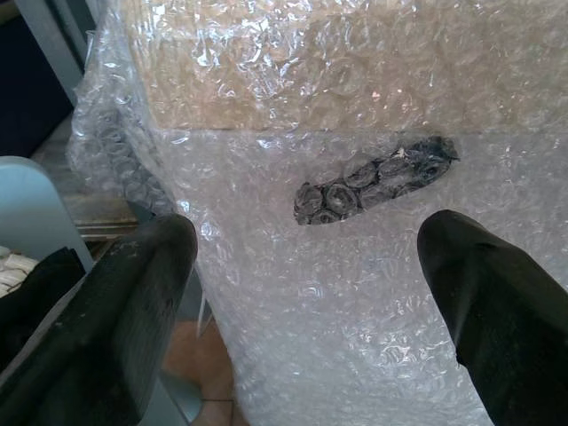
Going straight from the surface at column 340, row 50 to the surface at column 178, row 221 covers 7 cm.
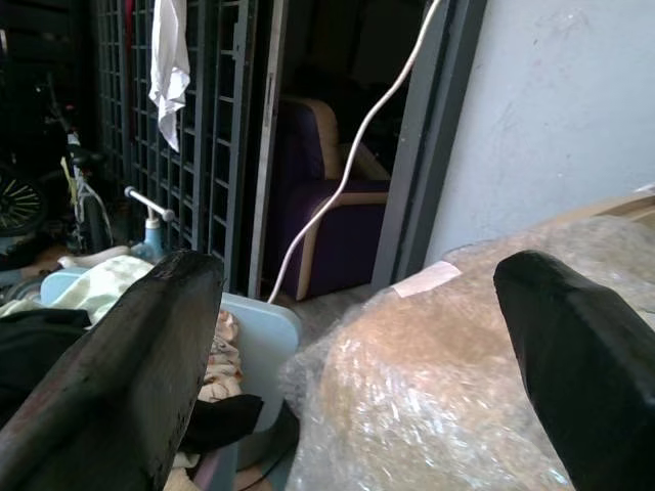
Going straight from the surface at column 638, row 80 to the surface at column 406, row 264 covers 45 cm.
